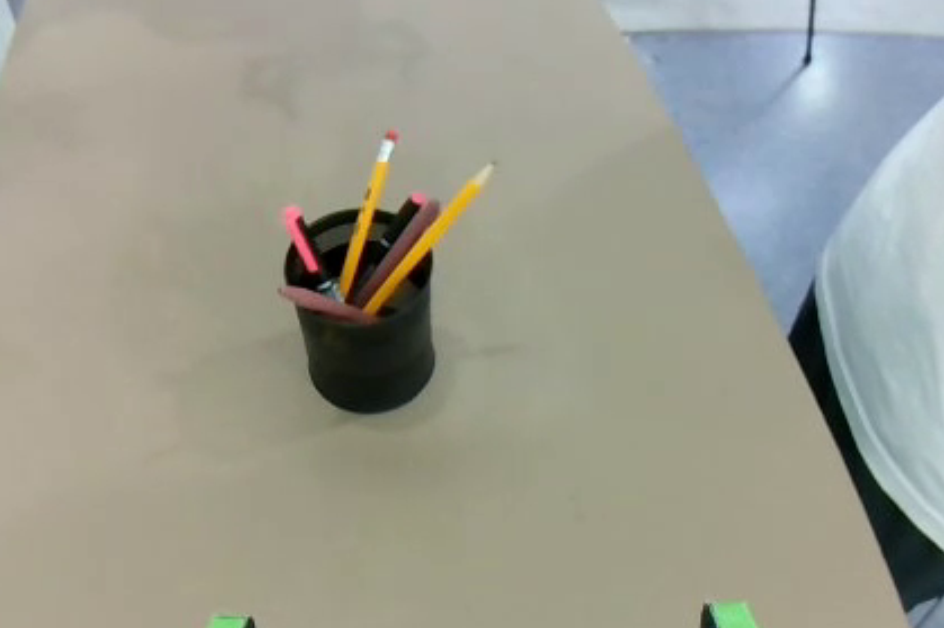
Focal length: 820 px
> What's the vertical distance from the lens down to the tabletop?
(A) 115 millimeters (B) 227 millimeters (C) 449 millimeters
(C) 449 millimeters
